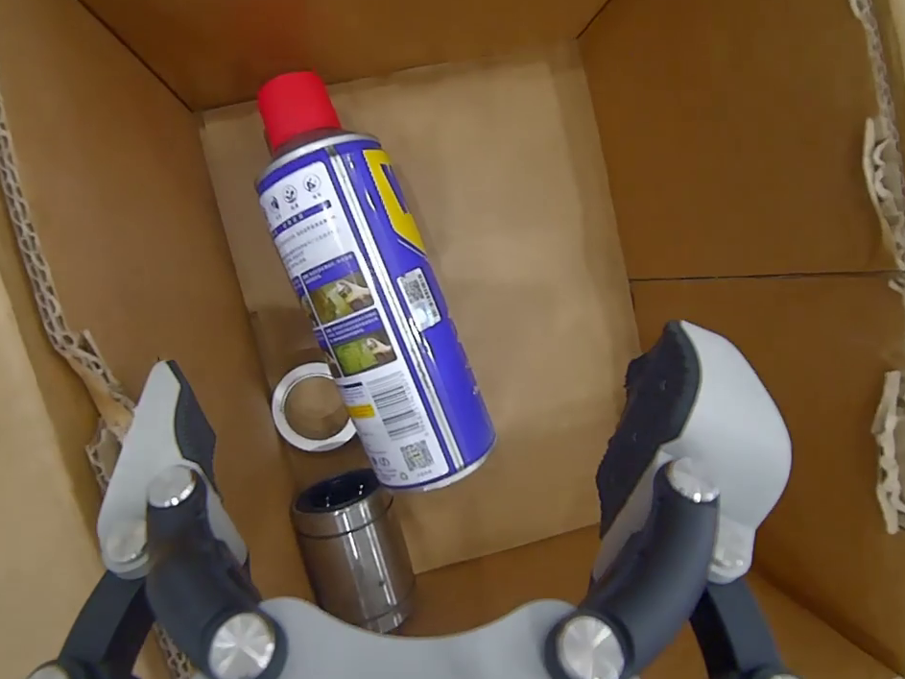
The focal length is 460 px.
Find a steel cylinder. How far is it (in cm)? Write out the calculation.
Location: (357, 547)
Edge pixels: (306, 570), (404, 541)
Apparent size = √((404 - 306)² + (570 - 541)²) = 102 px
True size ≈ 4.9 cm
Depth = focal length × true size / apparent size = 460 × 4.9 / 102 = 22.1 cm
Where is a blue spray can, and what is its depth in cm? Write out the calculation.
Location: (372, 299)
Edge pixels: (282, 74), (443, 487)
Apparent size = √((443 - 282)² + (487 - 74)²) = 443 px
True size ≈ 19.4 cm
Depth = focal length × true size / apparent size = 460 × 19.4 / 443 = 20.1 cm
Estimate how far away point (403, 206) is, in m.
0.206
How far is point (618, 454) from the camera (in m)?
0.095
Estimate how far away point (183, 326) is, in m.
0.165
